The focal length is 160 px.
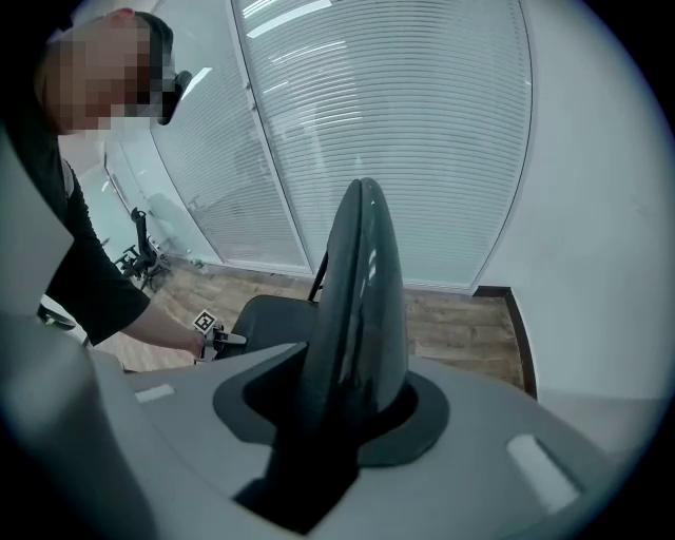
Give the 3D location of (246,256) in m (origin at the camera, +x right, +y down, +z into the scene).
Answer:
(-0.830, -0.096, 1.335)

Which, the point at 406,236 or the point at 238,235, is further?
the point at 238,235

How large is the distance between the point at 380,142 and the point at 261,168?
0.60 metres

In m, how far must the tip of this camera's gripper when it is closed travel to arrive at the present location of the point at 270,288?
1.23

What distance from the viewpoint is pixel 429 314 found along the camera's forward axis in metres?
0.86

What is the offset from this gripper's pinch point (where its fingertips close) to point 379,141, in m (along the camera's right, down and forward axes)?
(0.169, -0.541, 0.408)

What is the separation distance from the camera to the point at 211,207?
99.5 cm

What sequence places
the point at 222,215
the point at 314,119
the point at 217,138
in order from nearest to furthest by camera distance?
the point at 314,119
the point at 217,138
the point at 222,215

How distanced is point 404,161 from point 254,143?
2.307ft

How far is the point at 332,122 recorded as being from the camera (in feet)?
1.64

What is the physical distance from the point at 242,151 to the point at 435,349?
1461mm

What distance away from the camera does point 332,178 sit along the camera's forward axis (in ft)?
2.21

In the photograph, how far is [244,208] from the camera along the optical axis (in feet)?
3.06

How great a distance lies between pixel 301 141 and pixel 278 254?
0.80 meters

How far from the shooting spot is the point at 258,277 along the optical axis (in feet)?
4.36

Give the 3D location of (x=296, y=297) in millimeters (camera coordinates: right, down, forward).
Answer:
(-288, 217, 1100)

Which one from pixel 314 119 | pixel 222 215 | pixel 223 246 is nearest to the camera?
pixel 314 119

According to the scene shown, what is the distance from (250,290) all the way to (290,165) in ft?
3.33

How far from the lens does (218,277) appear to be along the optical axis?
144.1 centimetres

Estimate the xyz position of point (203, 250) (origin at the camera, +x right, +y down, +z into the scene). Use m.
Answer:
(-1.524, -0.192, 1.489)

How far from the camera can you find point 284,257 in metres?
1.19

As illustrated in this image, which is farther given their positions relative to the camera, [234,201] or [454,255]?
[234,201]

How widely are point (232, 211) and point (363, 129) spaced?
97.8cm

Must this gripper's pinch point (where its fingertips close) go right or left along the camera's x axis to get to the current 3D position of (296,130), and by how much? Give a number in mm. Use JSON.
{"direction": "left", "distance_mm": 166}

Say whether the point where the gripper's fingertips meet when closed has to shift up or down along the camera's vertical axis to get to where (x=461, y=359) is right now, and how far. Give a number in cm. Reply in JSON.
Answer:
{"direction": "down", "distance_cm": 42.9}

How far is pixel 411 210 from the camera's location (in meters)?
0.68

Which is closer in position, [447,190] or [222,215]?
[447,190]
